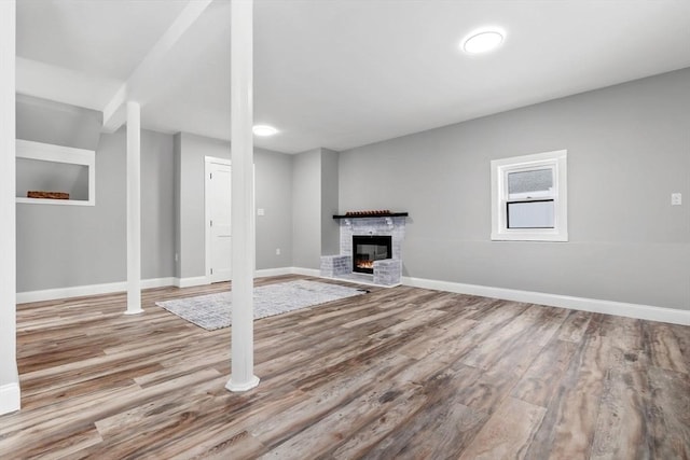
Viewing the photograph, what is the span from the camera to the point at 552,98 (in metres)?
3.97

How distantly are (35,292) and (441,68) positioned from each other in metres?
5.71

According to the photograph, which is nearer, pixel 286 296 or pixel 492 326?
pixel 492 326

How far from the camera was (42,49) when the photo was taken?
2.87 metres

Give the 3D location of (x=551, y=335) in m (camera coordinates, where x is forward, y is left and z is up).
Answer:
(2.85, -1.87, -0.96)

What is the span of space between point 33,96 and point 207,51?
2.75 meters

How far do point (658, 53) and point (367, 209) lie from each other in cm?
429

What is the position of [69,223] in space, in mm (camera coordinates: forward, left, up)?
(4414, 3863, 91)

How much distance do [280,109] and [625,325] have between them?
470 centimetres

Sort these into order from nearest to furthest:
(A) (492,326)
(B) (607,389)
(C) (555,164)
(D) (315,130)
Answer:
(B) (607,389)
(A) (492,326)
(C) (555,164)
(D) (315,130)

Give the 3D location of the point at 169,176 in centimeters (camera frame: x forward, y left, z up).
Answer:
(542, 302, 93)

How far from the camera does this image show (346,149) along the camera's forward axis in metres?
6.59

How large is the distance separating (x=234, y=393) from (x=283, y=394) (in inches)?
11.2

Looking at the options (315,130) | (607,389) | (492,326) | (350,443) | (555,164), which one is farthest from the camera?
(315,130)

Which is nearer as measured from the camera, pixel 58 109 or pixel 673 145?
pixel 673 145

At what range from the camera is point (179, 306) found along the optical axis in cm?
388

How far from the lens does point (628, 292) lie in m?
3.49

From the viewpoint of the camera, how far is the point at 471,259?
185 inches

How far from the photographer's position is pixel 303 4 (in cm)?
232

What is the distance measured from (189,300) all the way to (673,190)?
5.74 metres

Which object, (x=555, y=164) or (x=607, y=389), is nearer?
(x=607, y=389)

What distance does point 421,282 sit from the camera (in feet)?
17.3

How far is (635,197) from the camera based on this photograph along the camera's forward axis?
3457 millimetres
